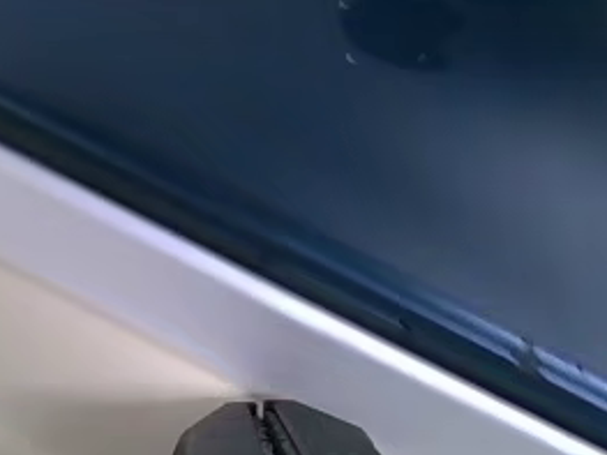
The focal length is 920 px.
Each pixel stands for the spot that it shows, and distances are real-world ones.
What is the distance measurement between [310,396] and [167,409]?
0.016 m

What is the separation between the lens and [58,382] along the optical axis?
0.097m

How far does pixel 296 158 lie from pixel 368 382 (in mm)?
25

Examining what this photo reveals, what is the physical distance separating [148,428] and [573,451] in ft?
0.143

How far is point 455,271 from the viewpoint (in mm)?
97

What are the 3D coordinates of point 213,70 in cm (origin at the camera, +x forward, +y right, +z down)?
(10.2, -1.0, -1.7)

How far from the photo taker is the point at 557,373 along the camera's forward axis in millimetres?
95

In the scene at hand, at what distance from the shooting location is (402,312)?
0.093 m

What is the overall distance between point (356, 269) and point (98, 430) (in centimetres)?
3.2

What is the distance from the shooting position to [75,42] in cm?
9.7

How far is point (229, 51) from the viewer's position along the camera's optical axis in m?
0.104

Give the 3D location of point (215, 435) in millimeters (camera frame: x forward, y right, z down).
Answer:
(82, -8, 19)

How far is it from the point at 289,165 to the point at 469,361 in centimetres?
2.7

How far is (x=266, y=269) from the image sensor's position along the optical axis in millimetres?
93

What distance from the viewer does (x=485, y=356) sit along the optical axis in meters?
0.094

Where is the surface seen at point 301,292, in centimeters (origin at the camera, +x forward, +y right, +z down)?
(9.3, 0.0, 0.7)

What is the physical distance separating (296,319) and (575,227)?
37 mm

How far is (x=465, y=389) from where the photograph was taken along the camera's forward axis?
0.092 metres
